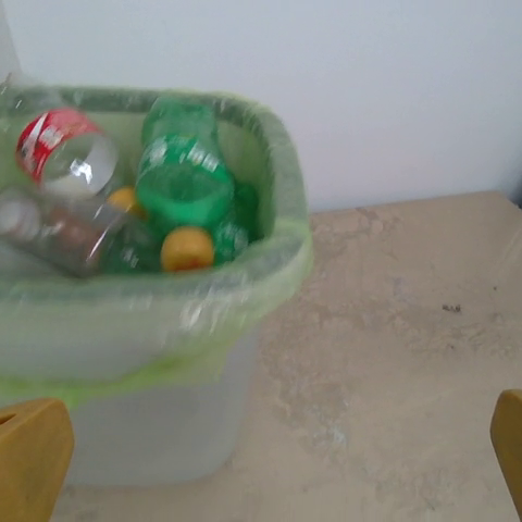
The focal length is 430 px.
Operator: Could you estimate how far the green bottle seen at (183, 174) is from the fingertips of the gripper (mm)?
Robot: 204 millimeters
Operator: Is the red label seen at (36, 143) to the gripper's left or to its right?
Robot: left
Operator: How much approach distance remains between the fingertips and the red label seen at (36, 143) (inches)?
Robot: 8.8 inches
